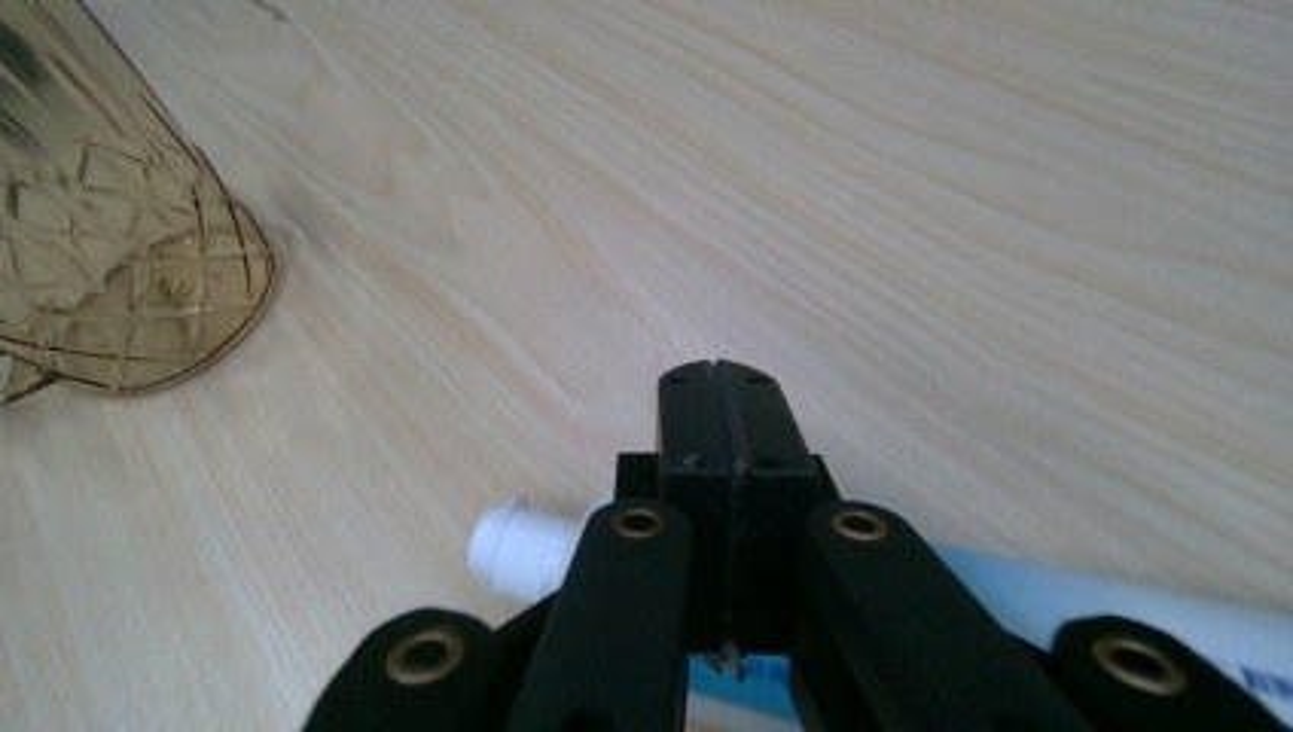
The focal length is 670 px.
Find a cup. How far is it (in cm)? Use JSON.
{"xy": [135, 257], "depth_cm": 17.2}
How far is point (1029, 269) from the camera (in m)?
0.175
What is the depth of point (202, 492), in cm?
17.3
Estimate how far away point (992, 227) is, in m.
0.185
